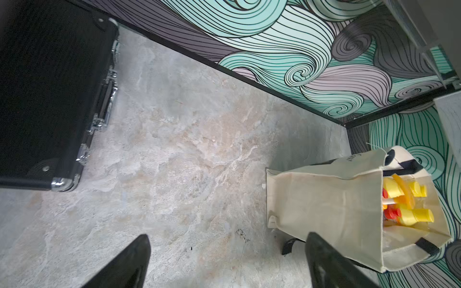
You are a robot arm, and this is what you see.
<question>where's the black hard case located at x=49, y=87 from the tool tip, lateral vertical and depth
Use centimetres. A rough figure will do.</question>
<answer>left: 26, then up: 6, then forward: 19</answer>
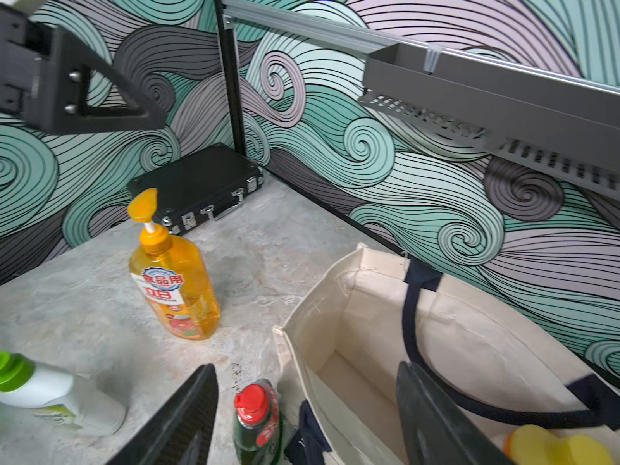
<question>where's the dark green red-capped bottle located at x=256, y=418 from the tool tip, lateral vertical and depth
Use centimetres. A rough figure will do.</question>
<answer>left: 4, then down: 17, then forward: 8</answer>
